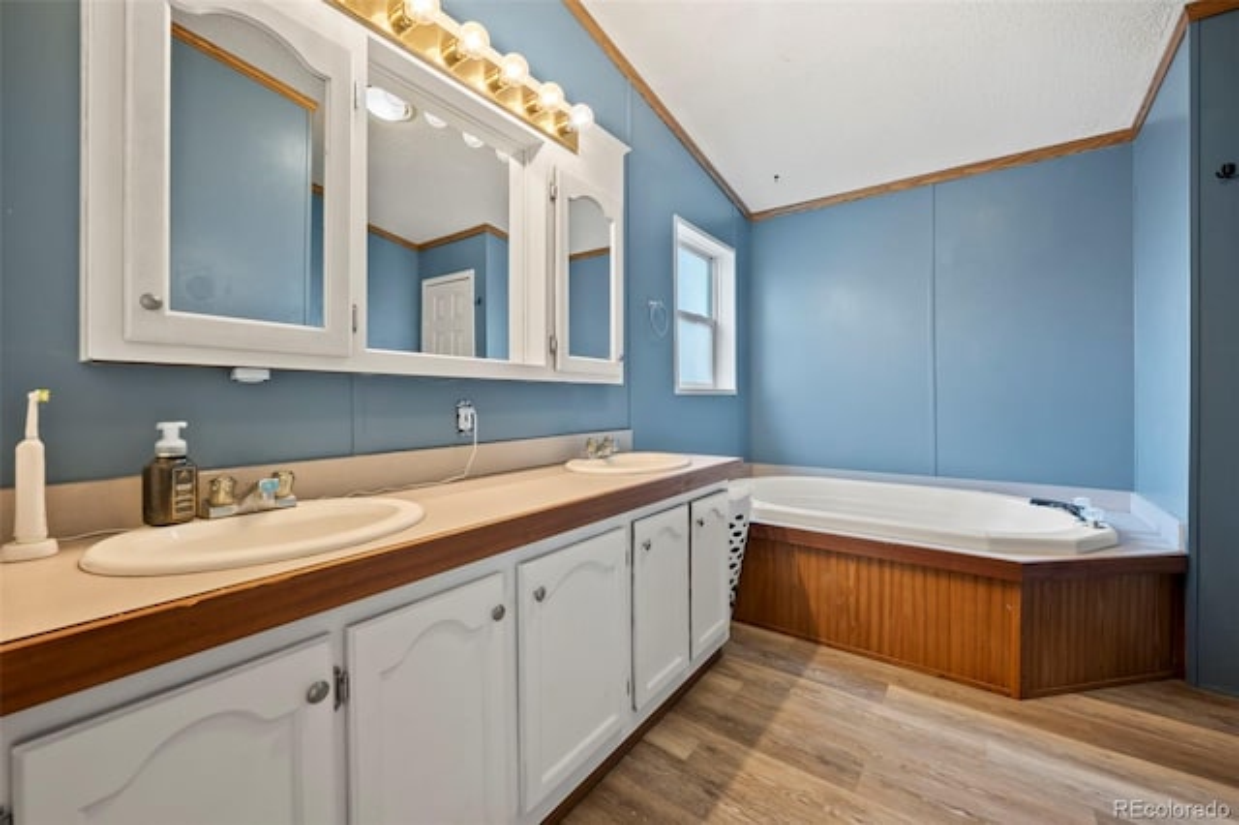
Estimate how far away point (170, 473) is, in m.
0.937
